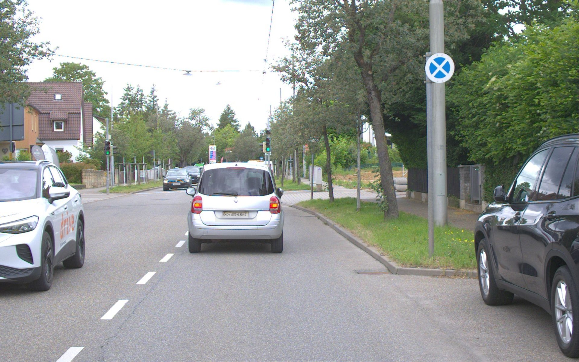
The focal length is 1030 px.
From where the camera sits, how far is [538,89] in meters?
20.3

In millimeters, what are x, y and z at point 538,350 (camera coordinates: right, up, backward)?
(2131, -1462, -8781)

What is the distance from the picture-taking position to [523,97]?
70.6 ft

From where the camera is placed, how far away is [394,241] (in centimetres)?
1806

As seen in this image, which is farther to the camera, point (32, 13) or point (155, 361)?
point (32, 13)

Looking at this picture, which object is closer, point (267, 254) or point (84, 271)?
point (84, 271)

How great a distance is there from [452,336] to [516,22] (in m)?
21.3

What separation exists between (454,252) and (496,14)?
520 inches

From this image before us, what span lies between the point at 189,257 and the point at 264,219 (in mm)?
1559

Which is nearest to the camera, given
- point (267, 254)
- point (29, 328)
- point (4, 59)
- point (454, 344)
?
point (454, 344)

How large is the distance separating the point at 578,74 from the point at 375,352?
37.2 feet

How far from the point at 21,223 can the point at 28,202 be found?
818mm

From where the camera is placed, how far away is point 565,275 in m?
8.27

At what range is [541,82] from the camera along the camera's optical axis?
1980cm

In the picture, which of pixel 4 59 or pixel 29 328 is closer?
pixel 29 328

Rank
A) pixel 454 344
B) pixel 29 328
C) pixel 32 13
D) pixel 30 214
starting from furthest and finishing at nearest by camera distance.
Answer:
pixel 32 13
pixel 30 214
pixel 29 328
pixel 454 344

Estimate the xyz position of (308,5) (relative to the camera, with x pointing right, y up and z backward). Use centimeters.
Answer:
(48, 397, -2409)

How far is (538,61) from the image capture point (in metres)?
20.5

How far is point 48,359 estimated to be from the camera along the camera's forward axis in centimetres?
840

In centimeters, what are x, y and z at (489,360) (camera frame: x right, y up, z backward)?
(163, -146, -832)

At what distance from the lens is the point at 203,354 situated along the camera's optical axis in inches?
339

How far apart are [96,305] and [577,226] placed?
5.85 m

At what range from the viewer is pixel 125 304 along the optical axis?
11.6m
